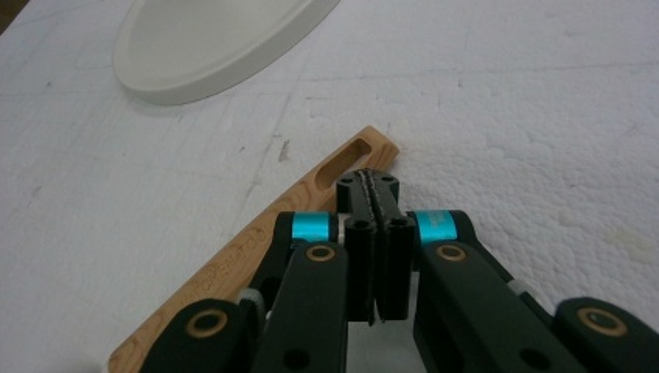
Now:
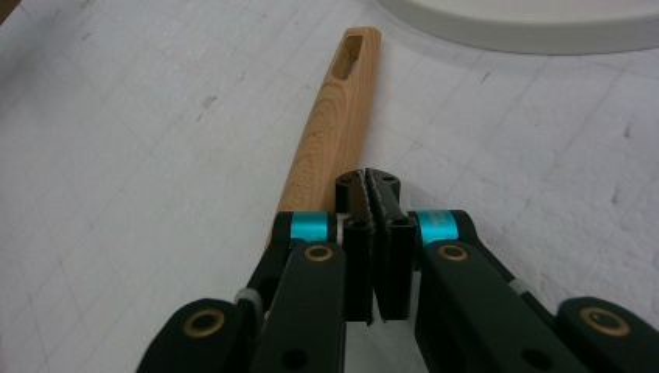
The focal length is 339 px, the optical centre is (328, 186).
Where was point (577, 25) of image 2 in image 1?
[202, 79]
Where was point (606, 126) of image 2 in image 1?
[223, 122]
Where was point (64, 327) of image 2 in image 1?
out of view
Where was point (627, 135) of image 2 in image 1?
[229, 123]
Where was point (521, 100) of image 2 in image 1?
[193, 123]
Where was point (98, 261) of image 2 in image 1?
out of view
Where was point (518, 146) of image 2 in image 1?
[190, 146]
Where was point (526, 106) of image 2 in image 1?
[195, 125]
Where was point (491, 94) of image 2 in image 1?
[182, 125]
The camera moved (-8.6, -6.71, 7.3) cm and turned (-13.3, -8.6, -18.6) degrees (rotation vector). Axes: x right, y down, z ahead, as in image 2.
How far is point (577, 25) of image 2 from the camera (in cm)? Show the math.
Same point in image 1: (202, 79)
Lens distortion: small
Corrected for the turn = (202, 79) rotated by (13.3, 8.6, 18.6) degrees = (302, -40)
Parallax in x = 302 - 577 = -275 px
Pixels from centre = 302 - 328 = -26 px
Depth = (focal length × move right - pixels from centre × move ahead) / parallax = (339 × (-8.6) - (-26) × 7.3) / (-275) = (-2915.4 - (-189.8)) / (-275) = -2725.6 / (-275) = 9.9 cm
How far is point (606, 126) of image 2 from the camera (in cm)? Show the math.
Same point in image 1: (223, 122)
Lens distortion: small
Corrected for the turn = (223, 122) rotated by (13.3, 8.6, 18.6) degrees = (310, 15)
Parallax in x = 310 - 606 = -296 px
Pixels from centre = 310 - 328 = -18 px
Depth = (focal length × move right - pixels from centre × move ahead) / parallax = (339 × (-8.6) - (-18) × 7.3) / (-296) = (-2915.4 - (-131.4)) / (-296) = -2784 / (-296) = 9.4 cm
